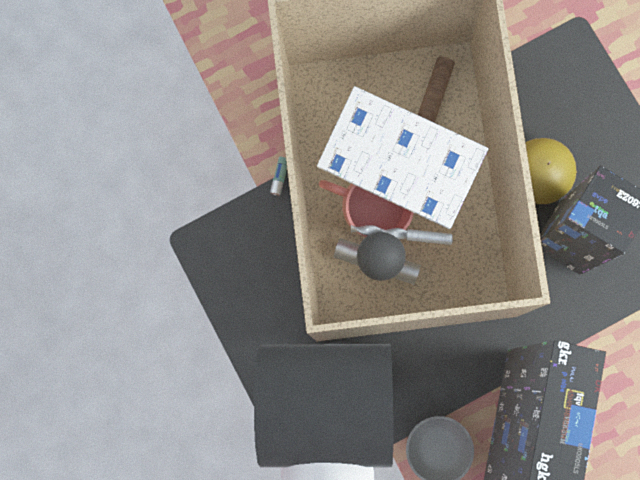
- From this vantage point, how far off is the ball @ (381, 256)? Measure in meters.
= 1.07
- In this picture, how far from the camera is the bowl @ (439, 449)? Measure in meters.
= 1.20
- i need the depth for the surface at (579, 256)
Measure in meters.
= 1.14
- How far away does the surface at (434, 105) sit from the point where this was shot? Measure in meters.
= 1.24
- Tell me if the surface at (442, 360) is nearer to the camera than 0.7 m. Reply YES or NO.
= NO
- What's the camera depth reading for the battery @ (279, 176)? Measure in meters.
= 1.25
